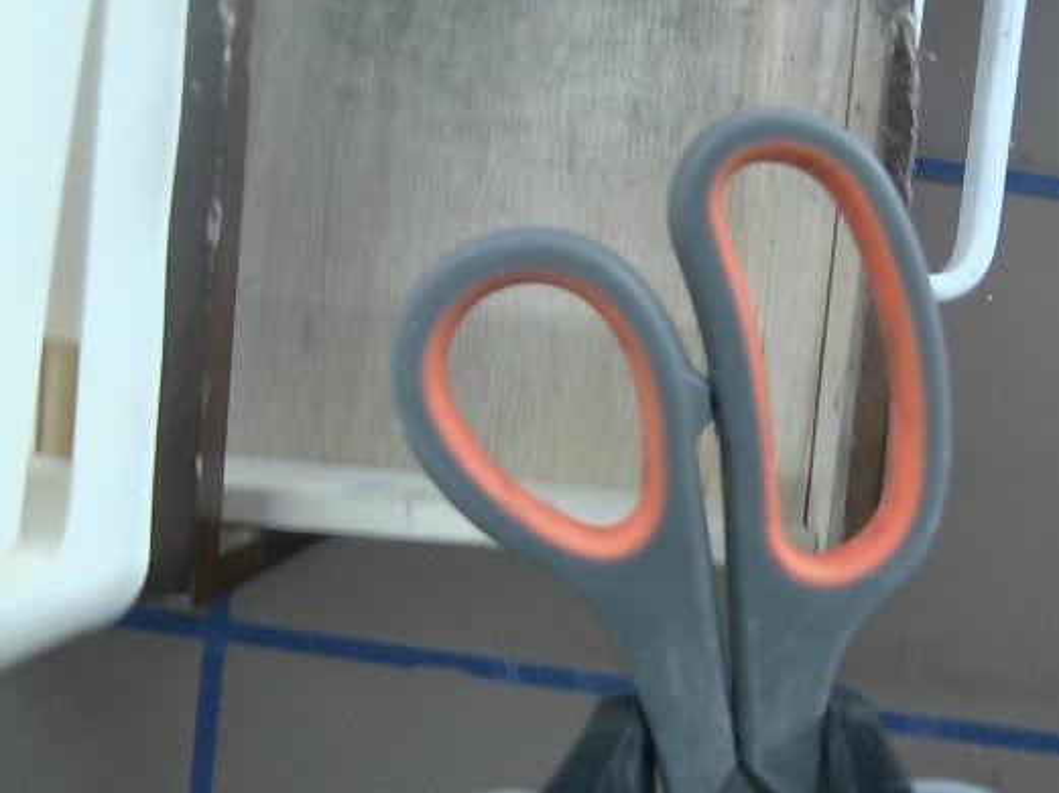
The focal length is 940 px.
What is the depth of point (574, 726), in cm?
42.6
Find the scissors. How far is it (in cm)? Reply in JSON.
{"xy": [734, 702], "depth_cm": 14.6}
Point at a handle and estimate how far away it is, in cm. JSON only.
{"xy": [643, 570], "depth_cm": 13.8}
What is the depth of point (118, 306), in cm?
19.4
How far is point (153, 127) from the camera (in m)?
0.196
